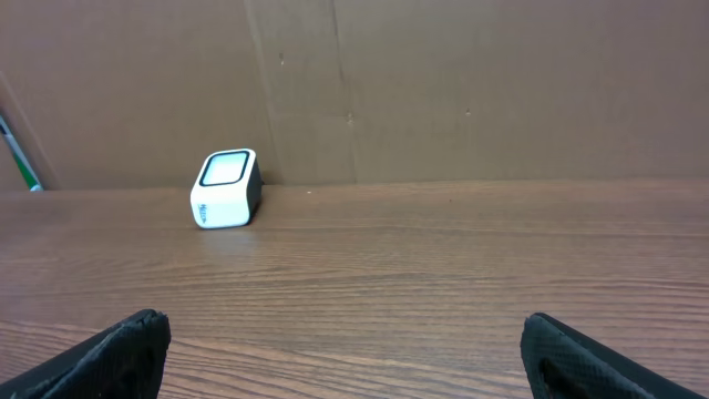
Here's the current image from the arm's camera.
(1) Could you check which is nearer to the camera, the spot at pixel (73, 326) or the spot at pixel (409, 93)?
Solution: The spot at pixel (73, 326)
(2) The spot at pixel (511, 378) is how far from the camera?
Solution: 27.3 cm
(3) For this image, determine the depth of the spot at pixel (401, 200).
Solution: 57.1 cm
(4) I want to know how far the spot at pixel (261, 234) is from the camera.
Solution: 52.6 cm
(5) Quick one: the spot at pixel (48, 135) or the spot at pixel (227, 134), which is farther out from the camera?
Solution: The spot at pixel (48, 135)
